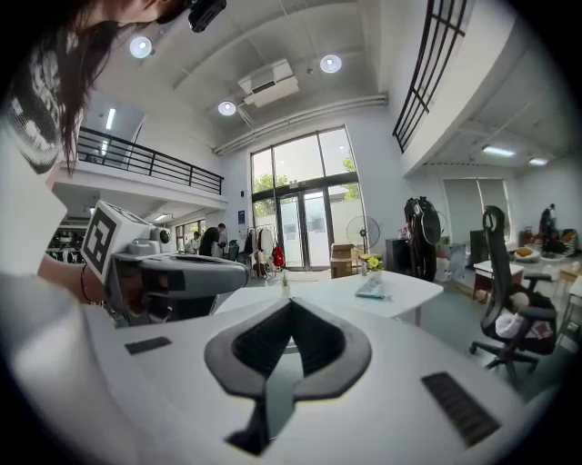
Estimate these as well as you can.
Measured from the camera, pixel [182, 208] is 4057 mm away.
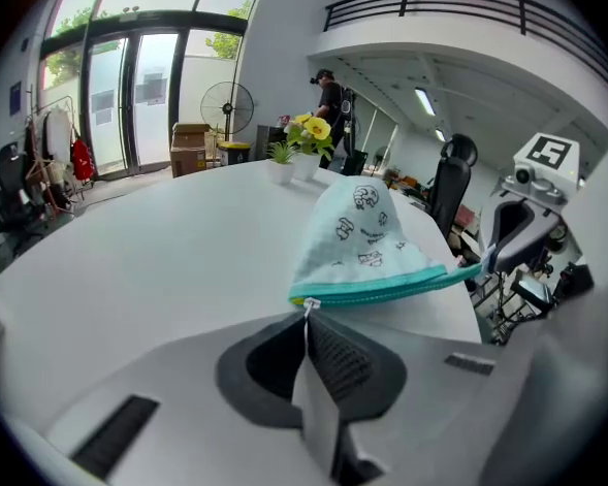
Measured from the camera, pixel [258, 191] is 281 mm away.
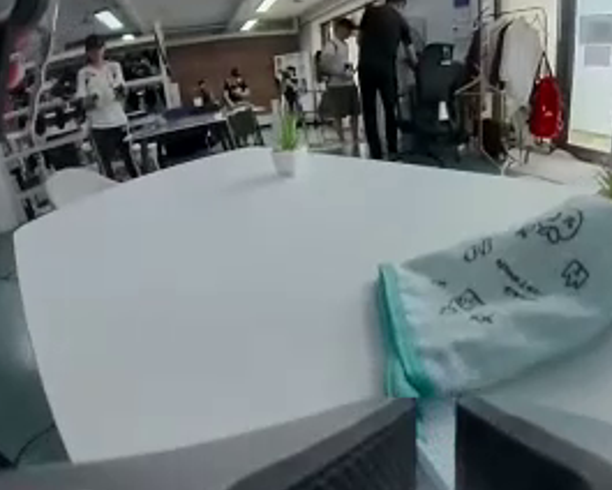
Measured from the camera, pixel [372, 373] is 202 mm away.
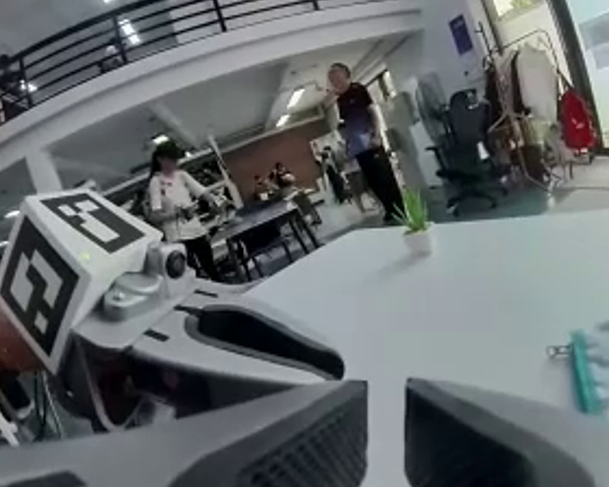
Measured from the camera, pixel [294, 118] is 5603 mm away.
